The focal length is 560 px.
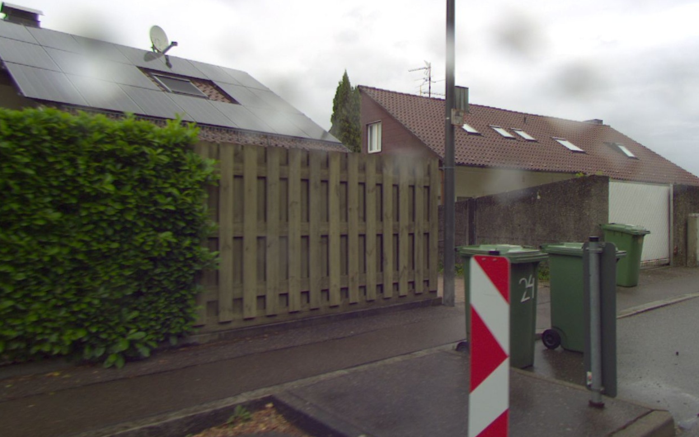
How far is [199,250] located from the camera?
5.17 metres

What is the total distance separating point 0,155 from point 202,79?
40.1 feet

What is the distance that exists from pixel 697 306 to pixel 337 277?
17.6 feet

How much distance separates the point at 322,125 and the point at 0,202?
12.0m

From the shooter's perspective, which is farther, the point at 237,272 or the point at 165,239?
the point at 237,272

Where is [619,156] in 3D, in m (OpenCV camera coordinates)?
(13.47, -2.96, 27.70)

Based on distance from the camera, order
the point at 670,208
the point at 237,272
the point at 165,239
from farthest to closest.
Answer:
1. the point at 670,208
2. the point at 237,272
3. the point at 165,239

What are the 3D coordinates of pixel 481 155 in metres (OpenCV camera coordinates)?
(5.12, -2.36, 21.45)

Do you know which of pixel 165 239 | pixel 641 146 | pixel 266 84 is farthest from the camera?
pixel 641 146

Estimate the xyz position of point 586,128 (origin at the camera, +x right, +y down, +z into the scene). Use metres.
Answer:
(13.41, -4.92, 31.31)

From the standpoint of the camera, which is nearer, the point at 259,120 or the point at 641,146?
the point at 259,120

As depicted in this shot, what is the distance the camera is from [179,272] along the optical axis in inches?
200

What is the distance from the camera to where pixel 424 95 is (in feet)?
87.0

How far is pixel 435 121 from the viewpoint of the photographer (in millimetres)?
23431

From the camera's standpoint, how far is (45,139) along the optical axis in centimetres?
433

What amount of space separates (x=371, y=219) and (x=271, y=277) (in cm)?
152

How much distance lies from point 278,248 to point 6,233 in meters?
2.54

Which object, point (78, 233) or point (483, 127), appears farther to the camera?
point (483, 127)

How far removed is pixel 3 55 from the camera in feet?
35.8

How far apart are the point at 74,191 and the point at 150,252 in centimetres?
79

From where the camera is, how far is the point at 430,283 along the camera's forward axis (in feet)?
24.1

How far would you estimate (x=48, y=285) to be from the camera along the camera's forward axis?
14.3 ft

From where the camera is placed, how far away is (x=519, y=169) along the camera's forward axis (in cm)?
2250
